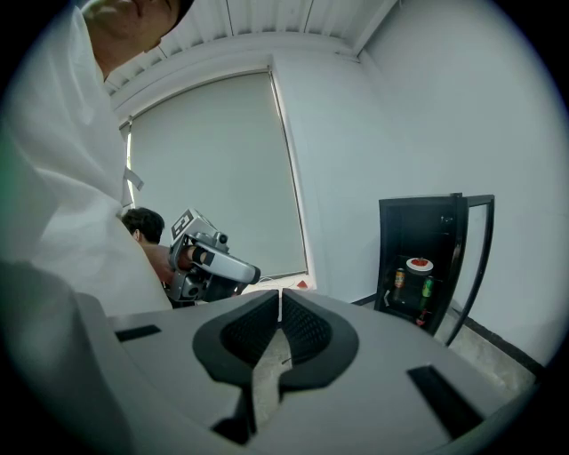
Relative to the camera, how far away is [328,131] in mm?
902

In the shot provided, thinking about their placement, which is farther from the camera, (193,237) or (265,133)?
(265,133)

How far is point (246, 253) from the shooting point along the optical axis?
3.533 feet

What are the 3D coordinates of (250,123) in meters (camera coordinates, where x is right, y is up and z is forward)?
(-0.282, 0.837, 0.919)

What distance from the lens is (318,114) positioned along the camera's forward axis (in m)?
0.877

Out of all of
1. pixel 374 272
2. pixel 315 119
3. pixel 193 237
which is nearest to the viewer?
pixel 193 237

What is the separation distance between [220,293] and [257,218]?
866 millimetres

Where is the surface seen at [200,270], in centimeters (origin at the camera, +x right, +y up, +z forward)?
(-14.1, -7.3, 19.7)

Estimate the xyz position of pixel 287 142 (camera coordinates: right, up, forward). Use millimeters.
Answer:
(20, 669, 966)

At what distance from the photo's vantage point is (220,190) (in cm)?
98.1

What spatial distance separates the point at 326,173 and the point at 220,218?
2.920ft

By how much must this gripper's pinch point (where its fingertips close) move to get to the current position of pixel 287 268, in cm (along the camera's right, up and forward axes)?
(2.9, -31.2, 102.8)

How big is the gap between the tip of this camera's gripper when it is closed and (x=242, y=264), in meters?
0.075

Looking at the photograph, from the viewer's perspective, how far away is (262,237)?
3.511 feet

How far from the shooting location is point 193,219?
8.00 inches

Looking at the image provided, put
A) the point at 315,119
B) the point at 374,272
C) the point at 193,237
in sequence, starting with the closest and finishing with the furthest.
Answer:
the point at 193,237, the point at 315,119, the point at 374,272

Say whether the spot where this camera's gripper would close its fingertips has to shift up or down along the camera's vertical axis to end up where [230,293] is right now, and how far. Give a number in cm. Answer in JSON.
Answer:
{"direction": "down", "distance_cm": 5.8}

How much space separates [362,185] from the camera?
982 mm

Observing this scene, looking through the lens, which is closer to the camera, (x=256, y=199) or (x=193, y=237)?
(x=193, y=237)

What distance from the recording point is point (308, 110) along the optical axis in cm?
86.9

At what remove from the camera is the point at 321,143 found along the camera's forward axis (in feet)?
2.993

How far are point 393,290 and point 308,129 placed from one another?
4.323ft

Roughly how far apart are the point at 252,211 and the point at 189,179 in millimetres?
608

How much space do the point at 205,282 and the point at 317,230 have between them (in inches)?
34.68

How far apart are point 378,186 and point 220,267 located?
50.23 inches

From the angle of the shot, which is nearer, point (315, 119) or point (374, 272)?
point (315, 119)

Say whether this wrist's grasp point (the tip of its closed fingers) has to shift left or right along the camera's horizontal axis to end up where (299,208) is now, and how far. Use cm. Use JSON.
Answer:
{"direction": "right", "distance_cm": 11.8}
